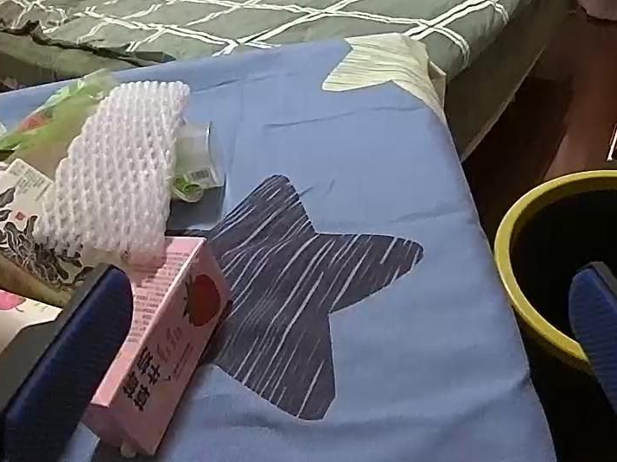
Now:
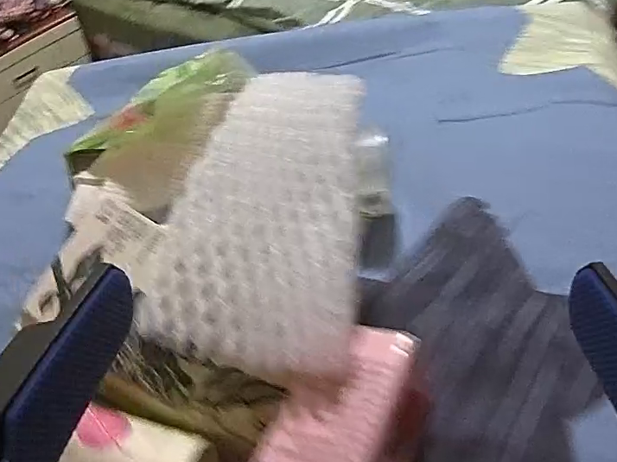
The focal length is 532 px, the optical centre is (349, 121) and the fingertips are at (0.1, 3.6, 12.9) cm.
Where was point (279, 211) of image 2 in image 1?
[124, 163]
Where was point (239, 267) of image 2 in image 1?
[96, 195]
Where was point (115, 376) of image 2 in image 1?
[17, 267]
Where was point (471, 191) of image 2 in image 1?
[279, 171]
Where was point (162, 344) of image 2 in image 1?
[48, 246]
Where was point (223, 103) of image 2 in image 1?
[98, 106]
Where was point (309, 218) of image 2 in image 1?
[142, 167]
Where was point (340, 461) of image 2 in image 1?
[149, 309]
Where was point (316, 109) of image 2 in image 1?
[154, 103]
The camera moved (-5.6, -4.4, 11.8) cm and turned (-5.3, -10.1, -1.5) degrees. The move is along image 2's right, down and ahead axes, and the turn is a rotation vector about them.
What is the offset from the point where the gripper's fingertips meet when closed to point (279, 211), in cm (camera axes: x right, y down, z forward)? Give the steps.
In image 1: (124, 163)
Lens distortion: noticeable, but triangulation still works here
With the camera's turn undone = (124, 163) rotated by (5.3, 10.1, 1.5) degrees = (228, 108)
Parallax in y = 108 − 211 = -103 px
Pixels from centre = 108 − 121 = -13 px
Depth = (focal length × move down − pixels from centre × move ahead) ÷ parallax = (532 × (-4.4) − (-13) × 11.8) ÷ (-103) = (-2340.8 − (-153.4)) ÷ (-103) = -2187.4 ÷ (-103) = 21.2 cm
Right of the camera = (x − centre x) × depth ÷ focal length = (279 − 349) × 21.2 ÷ 532 = -2.8 cm
Down from the camera = (y − centre y) × depth ÷ focal length = (211 − 121) × 21.2 ÷ 532 = 3.6 cm
Offset = (right, down, depth) − fingertips = (-2.8, 3.6, 21.2) − (0.1, 3.6, 12.9) = (-2.9, 0.0, 8.3) cm
Between the fingers? no
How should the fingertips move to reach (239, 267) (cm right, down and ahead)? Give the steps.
In image 1: (96, 195)
Lens distortion: noticeable, but triangulation still works here
With the camera's turn undone = (96, 195) rotated by (5.3, 10.1, 1.5) degrees = (204, 137)
Parallax in y = 137 − 267 = -130 px
Pixels from centre = 137 − 121 = 16 px
Depth = (focal length × move down − pixels from centre × move ahead) ÷ parallax = (532 × (-4.4) − 16 × 11.8) ÷ (-130) = (-2340.8 − 188.8) ÷ (-130) = -2529.6 ÷ (-130) = 19.5 cm
Right of the camera ≈ -4.2 cm
Down from the camera ≈ 5.6 cm
Offset = (right, down, depth) − fingertips = (-4.2, 5.6, 19.5) − (0.1, 3.6, 12.9) = (-4.3, 2.0, 6.6) cm
Between the fingers? no
